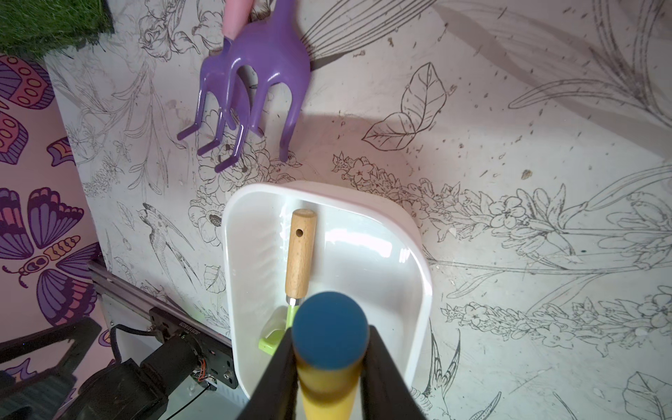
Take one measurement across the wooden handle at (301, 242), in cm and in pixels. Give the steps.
True span ≈ 8.2 cm
Edge pixels: (295, 298), (305, 209)
Apparent span = √((305 − 295)² + (298 − 209)²) = 90 px
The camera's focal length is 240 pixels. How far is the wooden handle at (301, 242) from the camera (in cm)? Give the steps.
Distance from the camera = focal length × true span ÷ apparent span = 240 × 8.2 ÷ 90 = 21.9 cm
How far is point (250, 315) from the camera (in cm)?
24.5
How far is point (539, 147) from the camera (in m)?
0.149
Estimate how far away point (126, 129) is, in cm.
32.2
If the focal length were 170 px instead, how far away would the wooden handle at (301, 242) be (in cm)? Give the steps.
Distance from the camera = focal length × true span ÷ apparent span = 170 × 8.2 ÷ 90 = 15.5 cm
